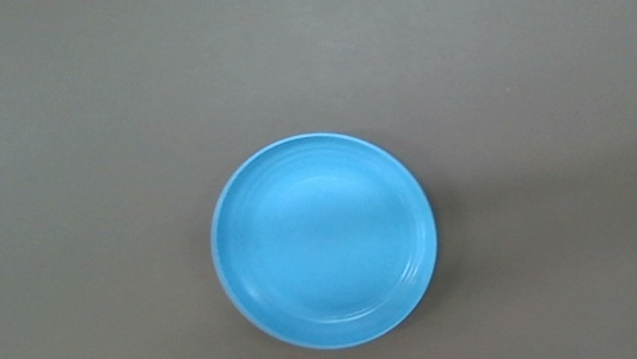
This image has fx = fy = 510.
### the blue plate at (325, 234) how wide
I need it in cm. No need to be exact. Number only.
20

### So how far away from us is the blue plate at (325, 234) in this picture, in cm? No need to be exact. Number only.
47

